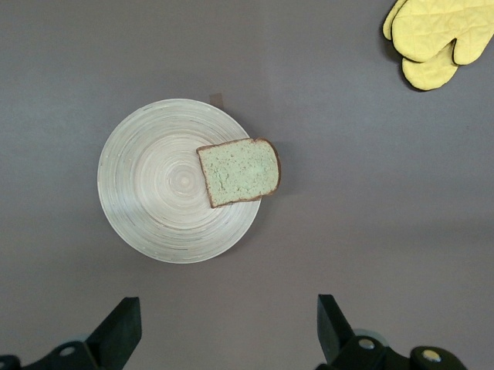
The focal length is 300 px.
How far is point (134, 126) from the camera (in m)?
0.533
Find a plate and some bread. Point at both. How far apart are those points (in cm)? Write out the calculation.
Plate: at (151, 185), depth ≈ 56.9 cm
Bread: at (241, 169), depth ≈ 52.7 cm
Gap in the image plane ≈ 17.4 cm
Depth gap = 56.9 − 52.7 = 4.2 cm
Distance = √(gap in the image plane² + depth gap²) = √(17.4² + 4.2²) = 17.9 cm
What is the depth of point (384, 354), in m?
0.098
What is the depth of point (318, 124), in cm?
56.7
